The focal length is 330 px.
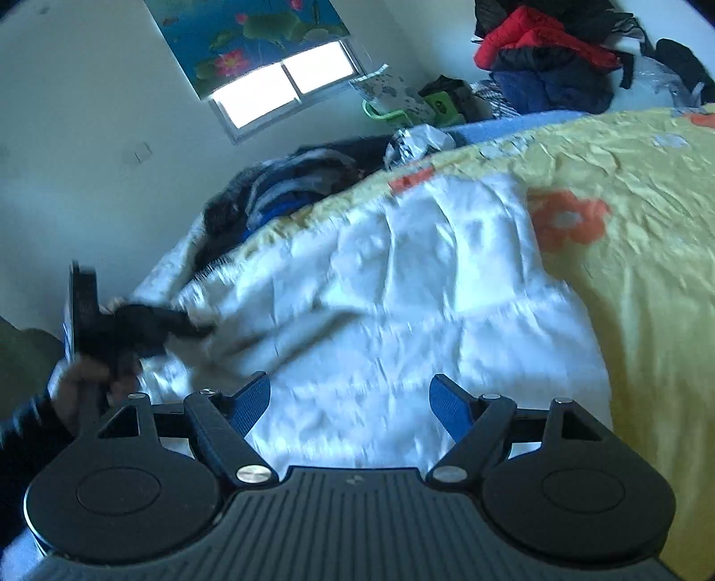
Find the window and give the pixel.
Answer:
(286, 85)

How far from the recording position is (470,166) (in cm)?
48.5

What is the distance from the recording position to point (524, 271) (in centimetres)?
20.8

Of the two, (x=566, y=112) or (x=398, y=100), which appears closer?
(x=566, y=112)

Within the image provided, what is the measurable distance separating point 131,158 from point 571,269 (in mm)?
2236

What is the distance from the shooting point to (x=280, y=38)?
5.667 ft

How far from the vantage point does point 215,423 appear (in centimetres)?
7.6

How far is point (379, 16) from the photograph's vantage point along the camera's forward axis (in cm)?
194.6

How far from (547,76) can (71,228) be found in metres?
2.64

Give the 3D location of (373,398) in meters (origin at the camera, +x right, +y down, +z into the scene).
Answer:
(0.012, 0.060, 0.197)

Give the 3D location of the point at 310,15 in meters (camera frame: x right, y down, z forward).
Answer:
(-0.310, -2.062, 1.740)

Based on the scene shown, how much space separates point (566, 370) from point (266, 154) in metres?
2.19

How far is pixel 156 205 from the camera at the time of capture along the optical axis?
175.8cm

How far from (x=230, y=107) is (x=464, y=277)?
218.0 cm

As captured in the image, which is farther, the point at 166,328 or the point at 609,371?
the point at 166,328

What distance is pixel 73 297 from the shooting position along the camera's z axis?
239 mm

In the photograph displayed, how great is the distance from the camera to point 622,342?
0.15m
